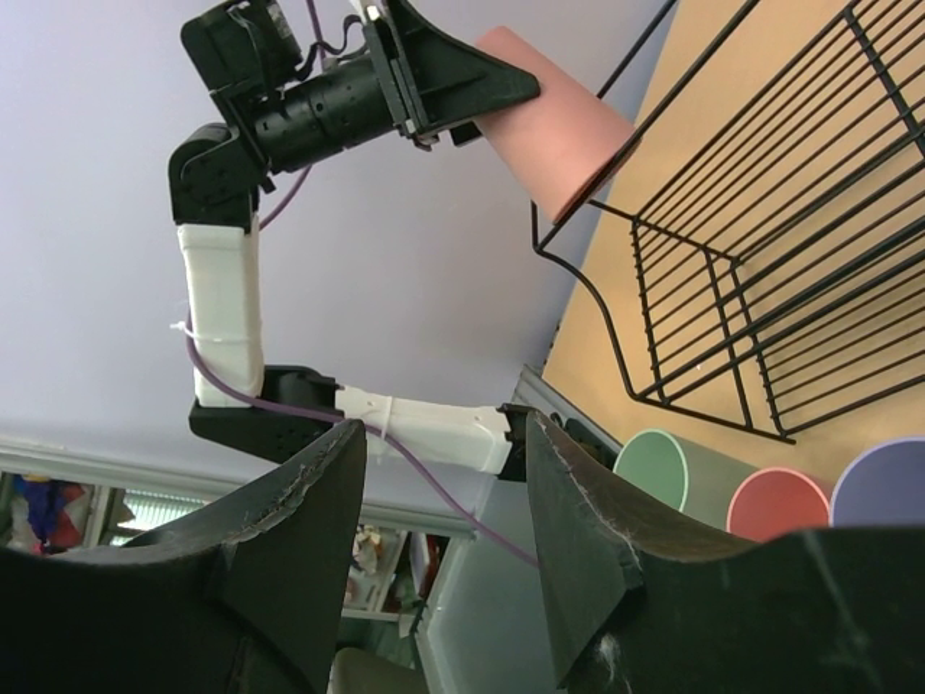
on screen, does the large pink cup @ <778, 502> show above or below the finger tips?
below
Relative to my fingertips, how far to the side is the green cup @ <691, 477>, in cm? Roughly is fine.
right 17 cm
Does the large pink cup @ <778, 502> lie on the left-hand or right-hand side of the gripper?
right
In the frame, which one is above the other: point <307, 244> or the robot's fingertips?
point <307, 244>
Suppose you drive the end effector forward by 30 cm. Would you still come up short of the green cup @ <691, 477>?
no
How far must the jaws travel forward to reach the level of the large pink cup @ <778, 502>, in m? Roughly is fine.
about 0.09 m
